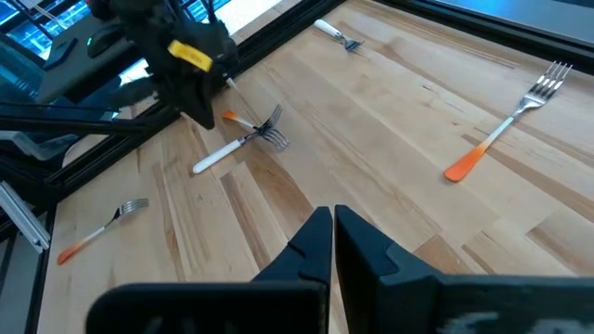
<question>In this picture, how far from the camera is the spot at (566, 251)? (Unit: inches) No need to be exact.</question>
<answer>9 inches</answer>
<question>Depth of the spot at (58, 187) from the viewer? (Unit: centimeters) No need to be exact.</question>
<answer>57 centimeters</answer>
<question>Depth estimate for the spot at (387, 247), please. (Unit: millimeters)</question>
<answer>73 millimeters</answer>
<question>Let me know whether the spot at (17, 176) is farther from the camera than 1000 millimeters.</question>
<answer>No</answer>
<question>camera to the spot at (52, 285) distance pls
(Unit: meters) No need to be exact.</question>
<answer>0.45 meters</answer>
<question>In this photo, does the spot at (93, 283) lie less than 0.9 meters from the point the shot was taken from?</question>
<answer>Yes</answer>
